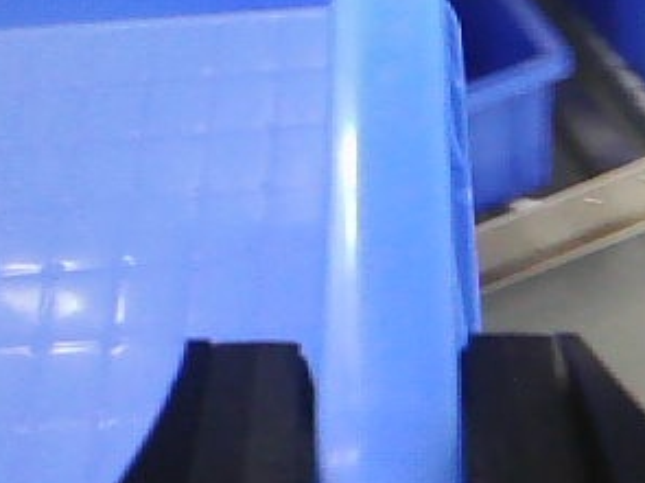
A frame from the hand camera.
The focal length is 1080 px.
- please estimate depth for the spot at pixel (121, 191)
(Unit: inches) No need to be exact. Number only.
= 13
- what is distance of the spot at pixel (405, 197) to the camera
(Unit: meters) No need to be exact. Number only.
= 0.11
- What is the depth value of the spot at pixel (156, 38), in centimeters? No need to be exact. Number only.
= 32
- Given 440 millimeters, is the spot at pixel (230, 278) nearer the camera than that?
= Yes.
